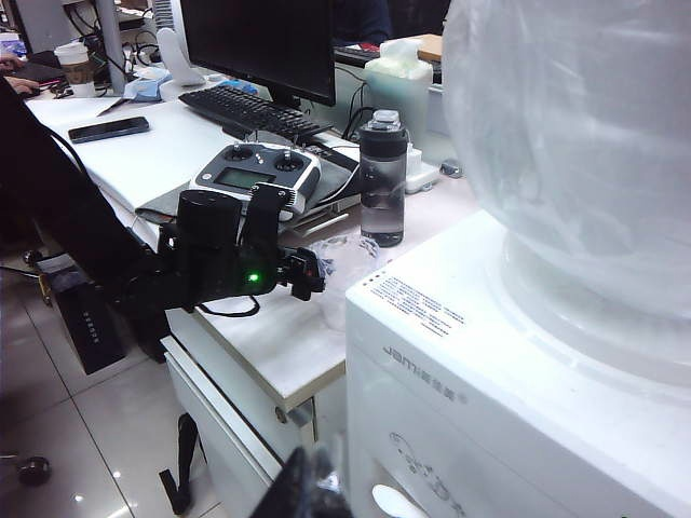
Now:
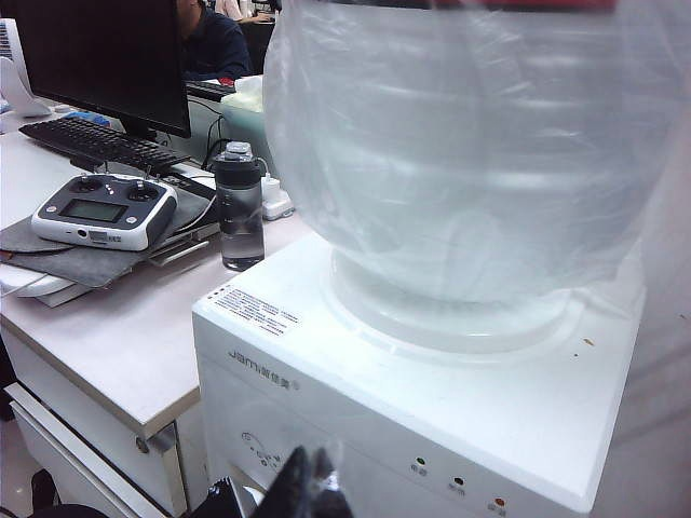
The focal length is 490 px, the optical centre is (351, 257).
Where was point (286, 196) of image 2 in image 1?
[429, 169]
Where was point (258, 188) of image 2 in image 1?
[403, 160]
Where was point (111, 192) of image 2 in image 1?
[261, 161]
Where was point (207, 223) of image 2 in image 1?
[348, 195]
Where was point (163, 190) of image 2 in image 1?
[308, 160]
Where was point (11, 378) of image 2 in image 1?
[166, 331]
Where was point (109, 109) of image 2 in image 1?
[257, 77]
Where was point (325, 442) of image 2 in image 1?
[492, 468]
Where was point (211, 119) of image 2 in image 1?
[354, 86]
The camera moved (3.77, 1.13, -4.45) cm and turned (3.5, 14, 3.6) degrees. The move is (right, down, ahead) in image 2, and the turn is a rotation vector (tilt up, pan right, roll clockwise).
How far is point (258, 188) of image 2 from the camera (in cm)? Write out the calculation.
Same point in image 1: (403, 160)
Lens distortion: small
With the camera's turn undone = (403, 160) rotated by (-3.5, -14, -3.6) degrees = (278, 191)
Shift in x = 278 - 258 = 20 px
Pixels from centre = 278 - 351 = -73 px
Depth = (focal length × move right - pixels from centre × move ahead) / shift = (490 × 3.77 - (-73) × (-4.45)) / 20 = (1847.3 - 324.85) / 20 = 1522.45 / 20 = 76.1 cm
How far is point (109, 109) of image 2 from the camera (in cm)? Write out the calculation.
Same point in image 1: (257, 77)
Lens distortion: small
With the camera's turn undone = (257, 77) rotated by (-3.5, -14, -3.6) degrees = (116, 107)
Shift in x = 116 - 109 = 7 px, too small to triangulate
Depth by eye ≈ 103.6 cm
